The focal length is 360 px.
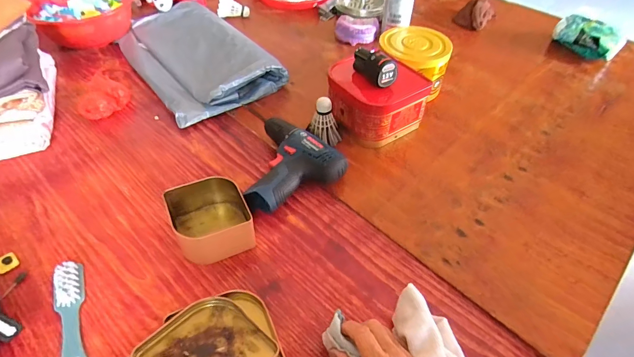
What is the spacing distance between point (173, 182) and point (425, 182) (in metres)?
0.404

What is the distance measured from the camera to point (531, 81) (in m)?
0.766

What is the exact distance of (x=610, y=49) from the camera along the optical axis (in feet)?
2.568

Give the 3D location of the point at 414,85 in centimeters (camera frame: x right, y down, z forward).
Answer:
(16.1, -15.3, 60.5)

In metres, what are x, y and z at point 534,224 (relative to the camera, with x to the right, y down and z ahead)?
(0.326, 0.069, 0.548)

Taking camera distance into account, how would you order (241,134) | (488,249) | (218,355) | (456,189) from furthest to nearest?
(241,134), (456,189), (488,249), (218,355)

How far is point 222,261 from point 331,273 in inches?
5.78

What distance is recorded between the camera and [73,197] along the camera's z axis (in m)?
0.561

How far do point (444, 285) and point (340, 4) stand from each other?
0.790 meters

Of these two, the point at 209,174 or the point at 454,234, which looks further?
the point at 209,174

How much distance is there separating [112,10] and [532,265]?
0.970 m

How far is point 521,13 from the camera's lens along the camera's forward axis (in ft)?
3.129

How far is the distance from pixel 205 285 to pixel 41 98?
43.9 cm

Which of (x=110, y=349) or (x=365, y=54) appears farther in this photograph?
(x=365, y=54)

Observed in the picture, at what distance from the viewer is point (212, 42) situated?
805mm

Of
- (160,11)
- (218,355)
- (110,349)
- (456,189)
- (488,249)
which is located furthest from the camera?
(160,11)

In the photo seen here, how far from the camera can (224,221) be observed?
21.16 inches

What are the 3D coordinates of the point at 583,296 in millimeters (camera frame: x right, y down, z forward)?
(339, 149, 463)

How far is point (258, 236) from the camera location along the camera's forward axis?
0.518 m

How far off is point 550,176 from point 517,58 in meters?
0.361

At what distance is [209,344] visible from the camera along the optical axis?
0.353 meters

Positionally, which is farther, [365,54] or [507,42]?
[507,42]

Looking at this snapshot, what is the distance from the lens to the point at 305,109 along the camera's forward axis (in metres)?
0.732
